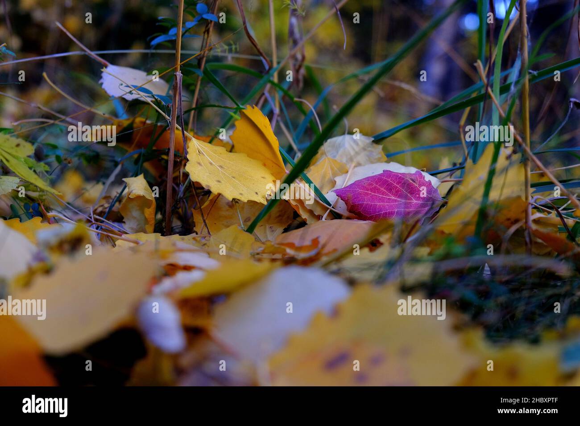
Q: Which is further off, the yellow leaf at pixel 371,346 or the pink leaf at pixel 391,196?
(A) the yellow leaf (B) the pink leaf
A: (B)
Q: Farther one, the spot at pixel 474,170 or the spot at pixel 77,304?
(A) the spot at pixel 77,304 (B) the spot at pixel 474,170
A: (B)
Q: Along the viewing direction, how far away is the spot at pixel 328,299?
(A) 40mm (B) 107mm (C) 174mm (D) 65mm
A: (C)
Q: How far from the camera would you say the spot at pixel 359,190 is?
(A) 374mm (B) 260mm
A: (B)
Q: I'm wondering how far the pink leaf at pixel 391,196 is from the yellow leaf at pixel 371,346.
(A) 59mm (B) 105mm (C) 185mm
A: (B)
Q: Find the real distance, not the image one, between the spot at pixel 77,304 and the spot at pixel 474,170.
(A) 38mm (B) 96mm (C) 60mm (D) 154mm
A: (D)
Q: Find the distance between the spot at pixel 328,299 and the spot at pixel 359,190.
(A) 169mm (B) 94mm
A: (B)
